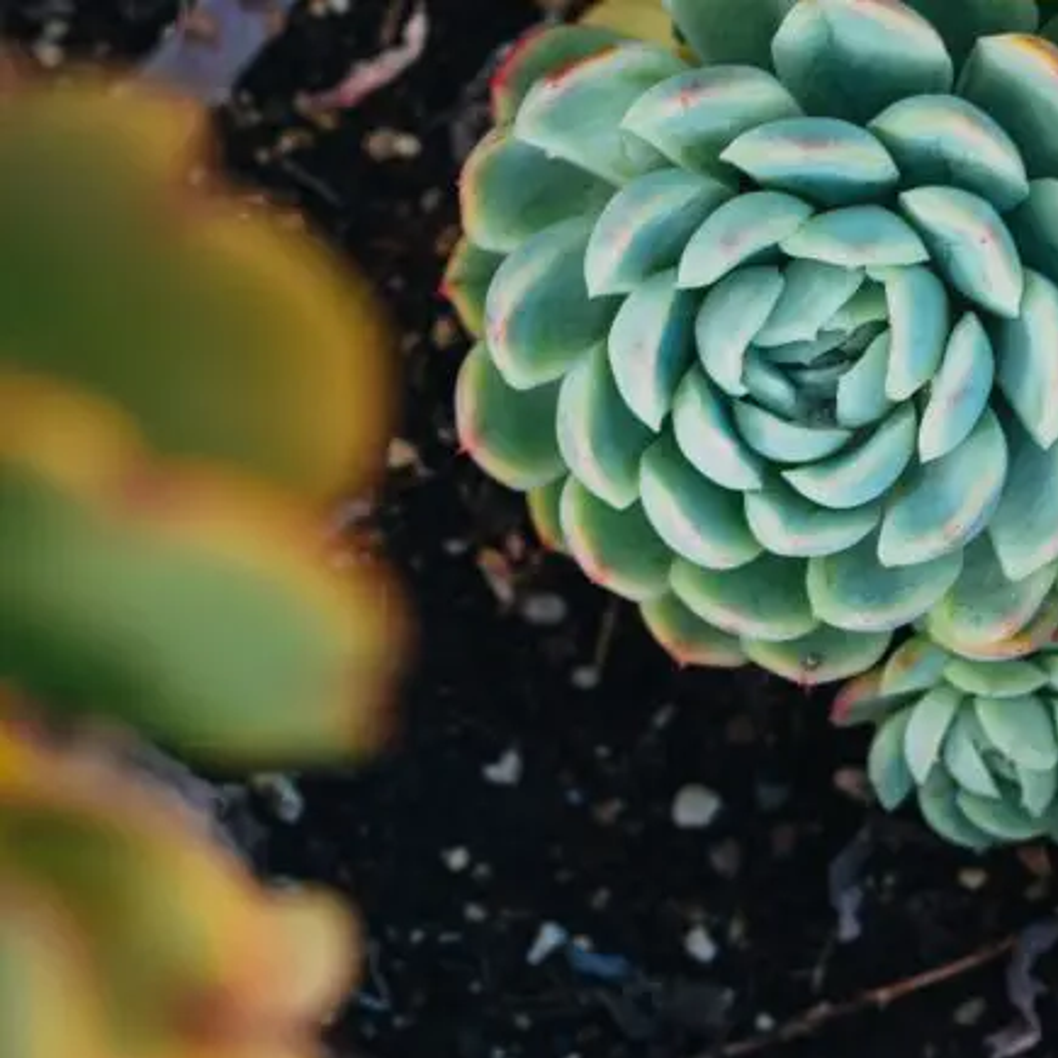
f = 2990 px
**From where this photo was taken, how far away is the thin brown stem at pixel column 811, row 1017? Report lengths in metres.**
0.387 m

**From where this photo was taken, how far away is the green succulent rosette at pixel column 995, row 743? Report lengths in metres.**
0.353 m

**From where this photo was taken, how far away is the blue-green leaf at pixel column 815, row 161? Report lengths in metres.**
0.311 m

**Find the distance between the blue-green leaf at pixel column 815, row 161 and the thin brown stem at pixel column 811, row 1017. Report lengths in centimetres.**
12.5 cm

